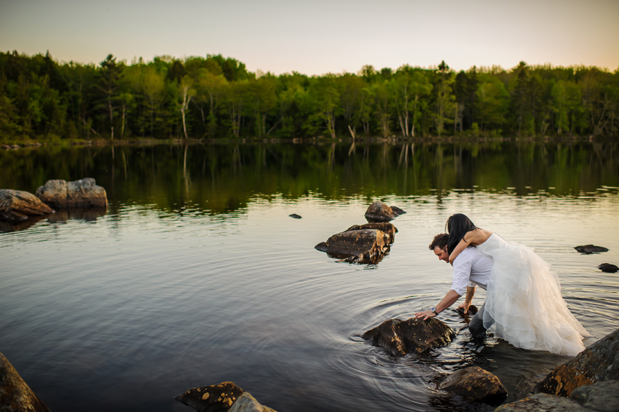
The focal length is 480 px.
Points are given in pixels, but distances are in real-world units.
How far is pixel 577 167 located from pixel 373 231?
38.5 meters

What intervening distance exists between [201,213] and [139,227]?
4013 millimetres

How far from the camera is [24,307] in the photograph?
11.3 m

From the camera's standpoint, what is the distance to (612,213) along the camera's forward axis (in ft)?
74.5

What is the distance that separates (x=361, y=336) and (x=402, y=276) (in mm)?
4279

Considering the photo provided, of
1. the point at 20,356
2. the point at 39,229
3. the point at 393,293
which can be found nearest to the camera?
the point at 20,356

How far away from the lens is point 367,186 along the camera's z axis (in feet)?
115

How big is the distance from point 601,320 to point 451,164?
44632mm

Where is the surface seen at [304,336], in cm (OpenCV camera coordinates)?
(-10, 256, 952)

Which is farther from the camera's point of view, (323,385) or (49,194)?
(49,194)

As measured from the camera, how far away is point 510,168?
47656 millimetres

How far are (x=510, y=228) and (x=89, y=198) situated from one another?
857 inches

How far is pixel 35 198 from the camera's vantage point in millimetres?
25016

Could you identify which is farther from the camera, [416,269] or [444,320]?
[416,269]

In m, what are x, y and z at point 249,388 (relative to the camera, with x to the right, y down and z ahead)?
(-0.95, 2.88, 7.62)

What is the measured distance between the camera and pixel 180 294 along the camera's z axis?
12023 millimetres

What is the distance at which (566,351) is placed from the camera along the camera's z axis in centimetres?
808

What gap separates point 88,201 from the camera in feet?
88.5

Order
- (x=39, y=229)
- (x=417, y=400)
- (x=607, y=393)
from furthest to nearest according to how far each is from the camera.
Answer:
(x=39, y=229) > (x=417, y=400) > (x=607, y=393)

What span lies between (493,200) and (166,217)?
1803 cm

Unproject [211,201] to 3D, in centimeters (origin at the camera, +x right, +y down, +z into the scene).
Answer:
(-578, -27, 2839)

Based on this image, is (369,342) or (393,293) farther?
(393,293)

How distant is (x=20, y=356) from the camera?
29.1 ft
